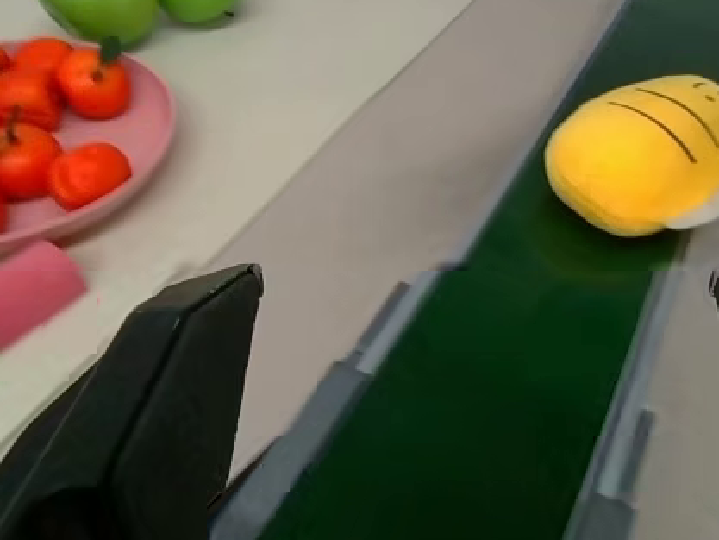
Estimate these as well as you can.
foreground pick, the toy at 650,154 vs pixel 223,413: pixel 223,413
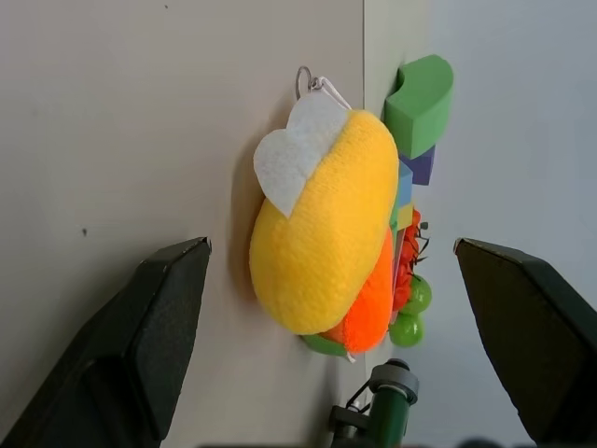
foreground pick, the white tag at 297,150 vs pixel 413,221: white tag at 297,150
